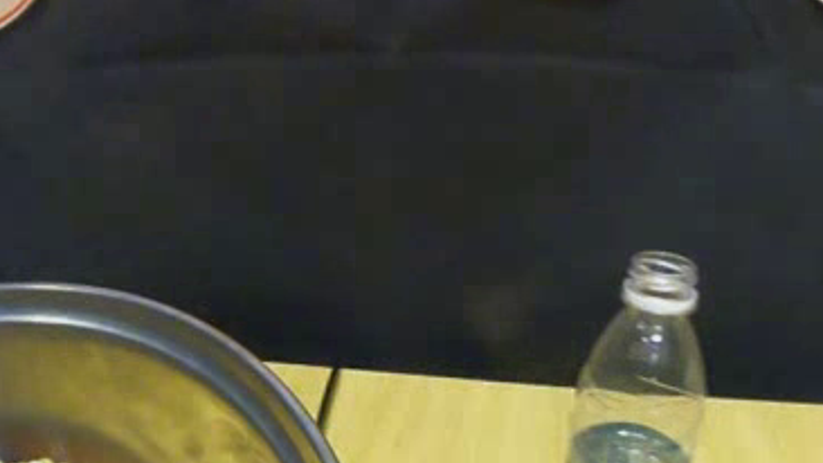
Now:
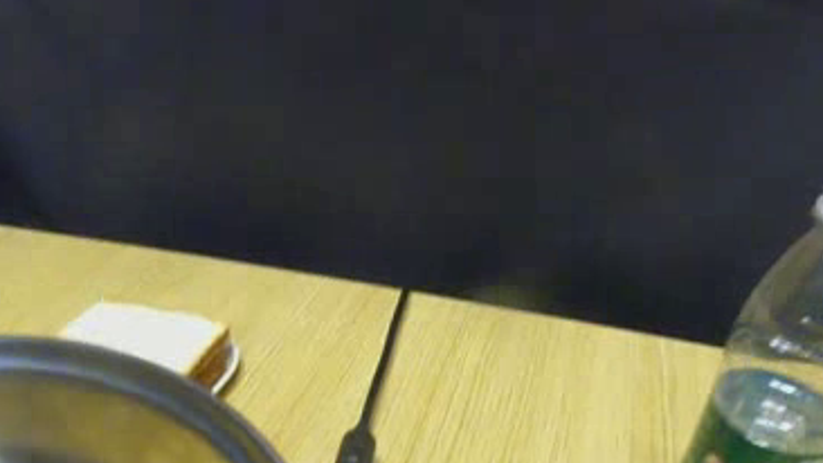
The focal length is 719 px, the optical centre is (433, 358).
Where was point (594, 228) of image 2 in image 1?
[499, 291]
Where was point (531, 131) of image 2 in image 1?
[429, 209]
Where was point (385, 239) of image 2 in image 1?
[317, 323]
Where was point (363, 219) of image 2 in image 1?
[295, 306]
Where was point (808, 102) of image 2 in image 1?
[683, 153]
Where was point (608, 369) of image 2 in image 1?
[517, 423]
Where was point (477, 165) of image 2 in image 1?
[385, 243]
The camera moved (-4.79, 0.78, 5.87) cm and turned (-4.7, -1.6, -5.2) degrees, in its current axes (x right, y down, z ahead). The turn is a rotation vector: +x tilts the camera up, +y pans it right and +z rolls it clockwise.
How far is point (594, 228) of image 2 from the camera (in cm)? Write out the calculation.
In image 1: (499, 291)
Lens distortion: too large to triangulate
Estimated depth ≈ 57.7 cm
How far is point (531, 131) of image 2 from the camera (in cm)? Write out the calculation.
In image 1: (429, 209)
Lens distortion: too large to triangulate
Estimated depth ≈ 53.3 cm
